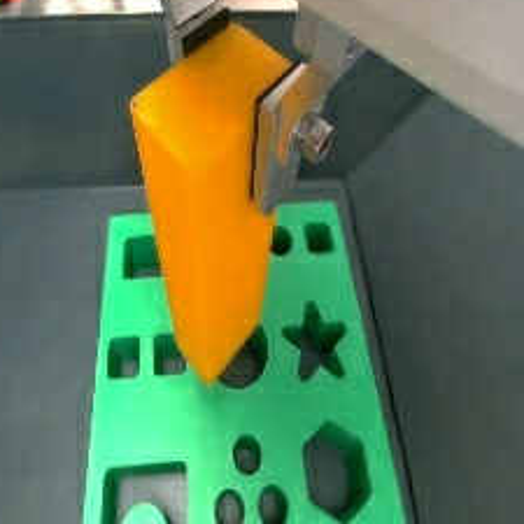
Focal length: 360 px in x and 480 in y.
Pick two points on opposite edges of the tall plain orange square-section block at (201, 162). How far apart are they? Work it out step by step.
Real span ~ 16.0 cm
Opposite edges: (183, 352), (214, 37)
Apparent span = sqrt((214 - 183)**2 + (352 - 37)**2) = 317 px
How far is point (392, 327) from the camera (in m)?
0.352
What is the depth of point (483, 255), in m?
0.305
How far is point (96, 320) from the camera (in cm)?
37.2
